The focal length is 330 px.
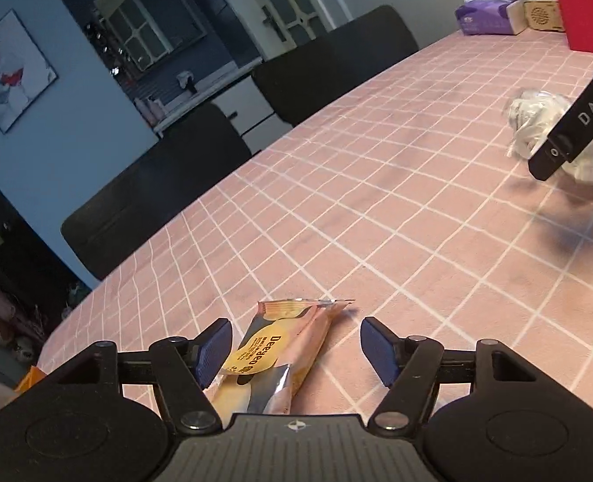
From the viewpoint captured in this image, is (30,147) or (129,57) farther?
(129,57)

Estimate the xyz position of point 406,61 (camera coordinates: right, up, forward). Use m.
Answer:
(0.224, 0.371, 0.581)

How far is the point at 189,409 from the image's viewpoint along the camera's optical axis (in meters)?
0.06

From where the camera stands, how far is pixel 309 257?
11.26 inches

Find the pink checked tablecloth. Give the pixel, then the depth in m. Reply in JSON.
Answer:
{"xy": [383, 216], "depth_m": 0.277}

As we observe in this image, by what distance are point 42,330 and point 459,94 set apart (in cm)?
298.0

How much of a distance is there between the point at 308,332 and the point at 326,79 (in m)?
0.61

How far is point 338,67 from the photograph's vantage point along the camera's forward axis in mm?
641

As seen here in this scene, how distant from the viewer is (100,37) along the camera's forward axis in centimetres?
153.4

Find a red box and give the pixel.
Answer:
[588,18]

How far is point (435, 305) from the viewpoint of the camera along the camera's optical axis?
0.619 ft

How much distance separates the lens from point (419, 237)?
0.24 m

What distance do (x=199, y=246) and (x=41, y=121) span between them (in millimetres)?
1623

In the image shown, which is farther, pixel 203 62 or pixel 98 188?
pixel 203 62

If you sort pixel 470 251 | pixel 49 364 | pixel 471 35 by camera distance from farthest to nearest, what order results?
pixel 471 35 > pixel 49 364 > pixel 470 251

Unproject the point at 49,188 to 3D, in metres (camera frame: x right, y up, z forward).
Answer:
(-1.352, 0.288, 1.414)

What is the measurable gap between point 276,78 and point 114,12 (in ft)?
6.61

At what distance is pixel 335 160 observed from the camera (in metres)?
0.40

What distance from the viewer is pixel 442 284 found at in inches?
7.74
